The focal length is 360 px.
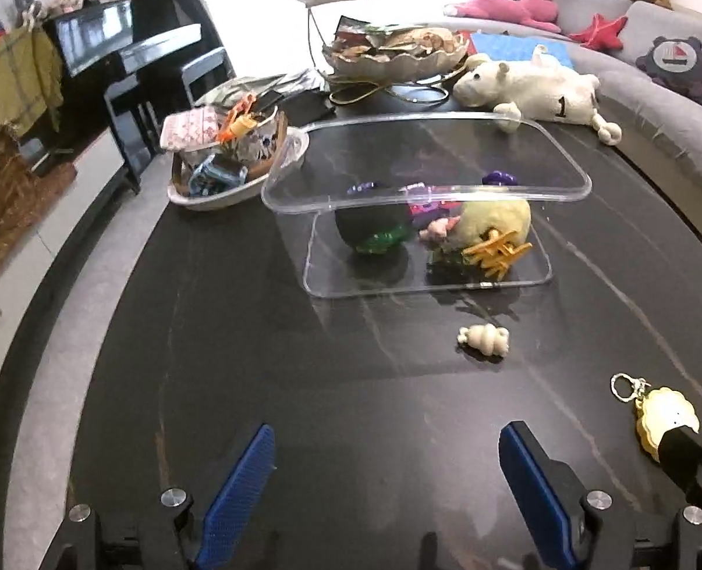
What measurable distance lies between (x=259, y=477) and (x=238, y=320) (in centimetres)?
22.0

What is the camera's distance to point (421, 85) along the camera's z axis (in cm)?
68.0

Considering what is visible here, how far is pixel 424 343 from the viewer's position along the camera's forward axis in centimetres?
24.9

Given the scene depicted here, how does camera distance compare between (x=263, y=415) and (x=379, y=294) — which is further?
(x=379, y=294)

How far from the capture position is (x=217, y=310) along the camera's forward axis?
0.30m

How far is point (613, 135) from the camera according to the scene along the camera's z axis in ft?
1.43

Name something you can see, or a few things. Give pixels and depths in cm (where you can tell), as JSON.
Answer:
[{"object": "white plush sheep", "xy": [537, 89], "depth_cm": 47.7}, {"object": "yellow cookie-shaped keychain", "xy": [659, 420], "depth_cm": 16.0}, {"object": "small cream shell-shaped toy", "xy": [484, 340], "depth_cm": 22.5}, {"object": "dark marble table", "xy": [328, 380], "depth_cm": 24.1}, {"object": "clear plastic box", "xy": [426, 281]}, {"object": "piano", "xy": [124, 48]}]

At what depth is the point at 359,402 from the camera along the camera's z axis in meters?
0.23

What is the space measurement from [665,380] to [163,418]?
392 mm

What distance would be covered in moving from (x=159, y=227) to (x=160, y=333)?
201 millimetres

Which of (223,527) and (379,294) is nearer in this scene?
(223,527)

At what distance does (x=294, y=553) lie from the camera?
0.533 ft

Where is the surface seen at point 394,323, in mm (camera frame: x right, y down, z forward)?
(32, 29, 265)

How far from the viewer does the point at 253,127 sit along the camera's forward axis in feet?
1.27

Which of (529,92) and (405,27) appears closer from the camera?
(529,92)

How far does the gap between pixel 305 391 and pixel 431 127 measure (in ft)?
0.85

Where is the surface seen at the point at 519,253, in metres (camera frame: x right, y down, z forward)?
(0.125, -0.026, 0.248)

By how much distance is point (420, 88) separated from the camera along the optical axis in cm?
67.1
